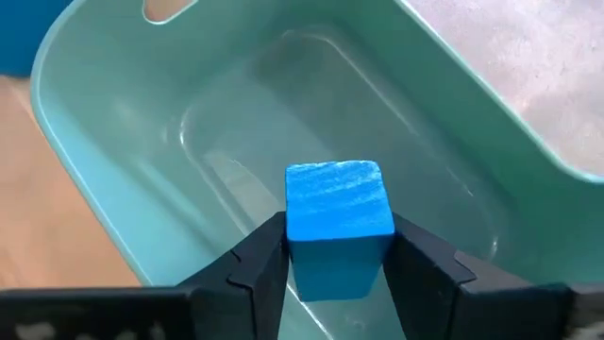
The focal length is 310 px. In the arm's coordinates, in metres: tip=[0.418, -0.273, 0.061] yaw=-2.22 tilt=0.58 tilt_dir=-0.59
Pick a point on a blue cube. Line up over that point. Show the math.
Blue cube: at (339, 222)
Going straight down, the gripper lands at: (336, 223)
Offset right in the image ≈ 0.000 m
Offset up in the image ≈ -0.001 m
Image right, in the arm's axes = (cos(yaw), sin(yaw)) = (cos(-2.22), sin(-2.22)) = (-0.605, -0.797)
Image up, in the arm's axes = (-sin(yaw), cos(yaw)) = (0.797, -0.605)
Move = offset right · image right + offset up · image up = 0.000 · (-0.605, -0.797) + (-0.001) · (0.797, -0.605) = (-0.001, 0.001) m
Goal = tip + move = (0.418, -0.273) + (-0.001, 0.001) = (0.417, -0.272) m
Length of the move = √((-0.001)² + 0.001²) = 0.001 m
Lined up before the move (within 0.02 m)? 0.001 < 0.02, so yes
